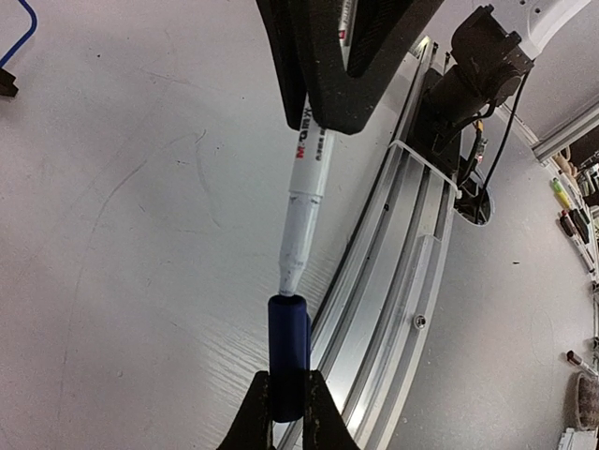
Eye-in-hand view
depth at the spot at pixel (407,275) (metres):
0.25
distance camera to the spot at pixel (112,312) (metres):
0.17
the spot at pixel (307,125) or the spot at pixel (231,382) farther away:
spot at pixel (231,382)
